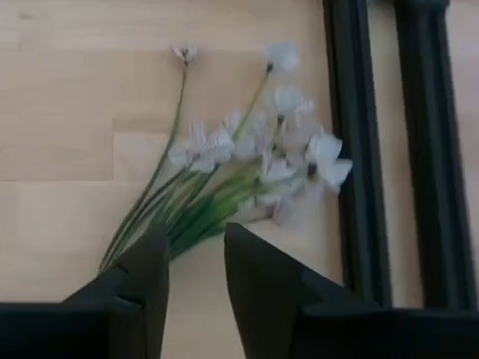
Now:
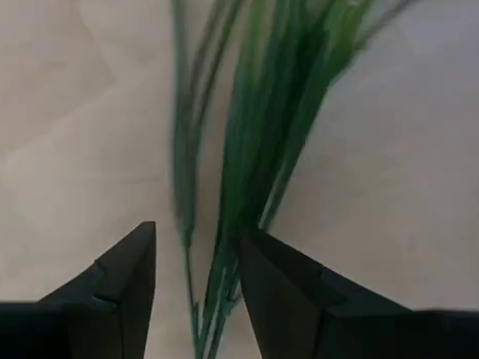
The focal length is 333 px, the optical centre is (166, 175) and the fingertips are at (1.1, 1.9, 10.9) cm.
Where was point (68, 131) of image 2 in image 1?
[69, 189]
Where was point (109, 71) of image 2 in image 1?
[110, 173]
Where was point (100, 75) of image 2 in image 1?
[104, 172]
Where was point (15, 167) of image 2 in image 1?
[28, 191]
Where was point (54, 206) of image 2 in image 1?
[38, 224]
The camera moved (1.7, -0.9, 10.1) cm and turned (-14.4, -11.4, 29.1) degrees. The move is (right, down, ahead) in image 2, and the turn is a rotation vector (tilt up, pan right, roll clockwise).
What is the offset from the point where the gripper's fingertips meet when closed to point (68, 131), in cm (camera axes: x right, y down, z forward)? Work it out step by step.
Same point in image 1: (69, 189)
Lens distortion: small
Without the rotation = (69, 189) rotated by (14.4, 11.4, -29.1) degrees = (133, 137)
Disparity in x = 133 - 68 = 65 px
Pixels from centre = 133 - 166 = -33 px
Depth = (focal length * move right - pixels from centre * move ahead) / disparity = (333 * 1.7 - (-33) * 10.1) / 65 = (566.1 - (-333.3)) / 65 = 899.4 / 65 = 13.8 cm
Right of the camera = (x - centre x) * depth / focal length = (68 - 166) * 13.8 / 333 = -4.1 cm
Down from the camera = (y - centre y) * depth / focal length = (131 - 175) * 13.8 / 333 = -1.8 cm
Offset = (right, down, depth) - fingertips = (-4.1, -1.8, 13.8) - (1.1, 1.9, 10.9) = (-5.2, -3.7, 2.9) cm
If I closed now, would that point be between the fingertips? no
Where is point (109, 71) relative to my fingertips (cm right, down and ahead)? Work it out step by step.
Same point in image 1: (110, 173)
Lens distortion: small
Without the rotation = (110, 173) rotated by (14.4, 11.4, -29.1) degrees = (159, 103)
Disparity in x = 159 - 109 = 50 px
Pixels from centre = 159 - 166 = -7 px
Depth = (focal length * move right - pixels from centre * move ahead) / disparity = (333 * 1.7 - (-7) * 10.1) / 50 = (566.1 - (-70.7)) / 50 = 636.8 / 50 = 12.7 cm
Right of the camera = (x - centre x) * depth / focal length = (109 - 166) * 12.7 / 333 = -2.2 cm
Down from the camera = (y - centre y) * depth / focal length = (71 - 175) * 12.7 / 333 = -4.0 cm
Offset = (right, down, depth) - fingertips = (-2.2, -4.0, 12.7) - (1.1, 1.9, 10.9) = (-3.3, -5.9, 1.8) cm
If I closed now, would that point be between the fingertips? no
